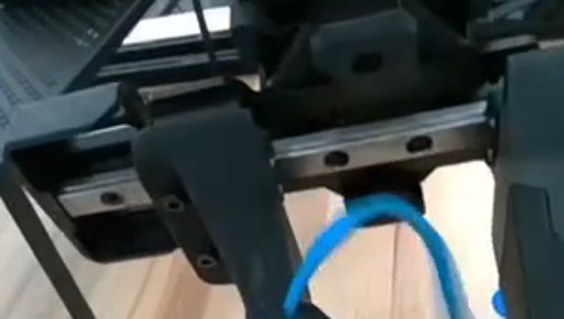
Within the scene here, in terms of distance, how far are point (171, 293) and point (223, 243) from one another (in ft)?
0.893

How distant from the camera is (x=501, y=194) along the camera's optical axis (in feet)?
0.402

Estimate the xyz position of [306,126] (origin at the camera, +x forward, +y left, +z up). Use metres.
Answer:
(0.149, -0.006, 0.008)

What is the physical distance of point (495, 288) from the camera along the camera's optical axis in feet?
1.113

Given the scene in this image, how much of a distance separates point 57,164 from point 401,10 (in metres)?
0.092

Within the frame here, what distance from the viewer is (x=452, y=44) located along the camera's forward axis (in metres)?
0.140

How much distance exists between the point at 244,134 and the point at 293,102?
1.9cm

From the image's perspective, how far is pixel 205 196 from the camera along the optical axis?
0.429ft

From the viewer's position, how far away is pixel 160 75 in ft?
2.058

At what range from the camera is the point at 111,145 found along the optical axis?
15.0 cm

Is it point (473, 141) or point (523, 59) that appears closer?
point (523, 59)

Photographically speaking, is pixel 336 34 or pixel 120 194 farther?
pixel 120 194

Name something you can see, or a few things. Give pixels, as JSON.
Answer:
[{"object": "blue rubber band", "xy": [445, 269]}]

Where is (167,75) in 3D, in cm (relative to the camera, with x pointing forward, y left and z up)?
(62.6, 11.8, 8.4)

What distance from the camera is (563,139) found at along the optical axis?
0.121 metres

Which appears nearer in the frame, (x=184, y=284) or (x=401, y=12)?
(x=401, y=12)

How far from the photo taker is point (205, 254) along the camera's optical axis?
0.151 metres

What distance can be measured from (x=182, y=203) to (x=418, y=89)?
0.059 m
